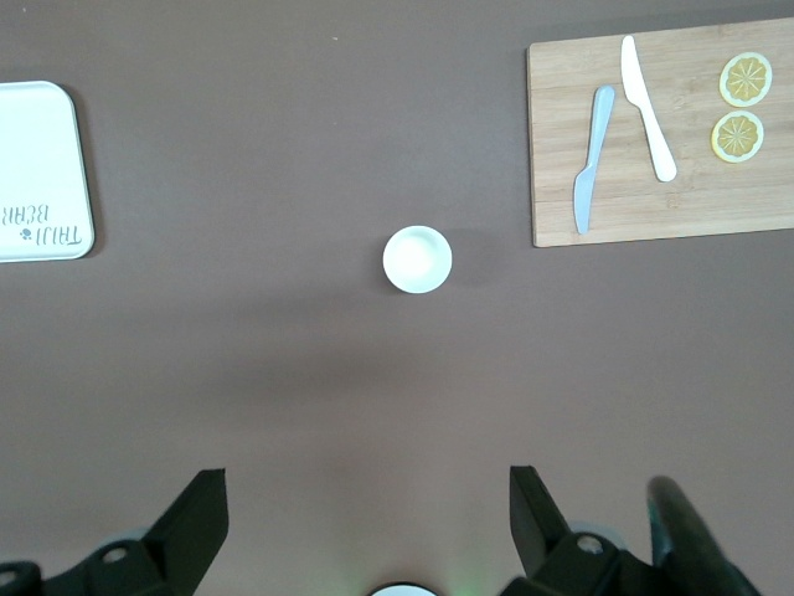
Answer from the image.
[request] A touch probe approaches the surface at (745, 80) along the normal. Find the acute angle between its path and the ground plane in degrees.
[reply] approximately 90°
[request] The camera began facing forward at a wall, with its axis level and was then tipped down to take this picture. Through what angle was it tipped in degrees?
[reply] approximately 80°
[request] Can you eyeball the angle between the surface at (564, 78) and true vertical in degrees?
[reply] approximately 88°
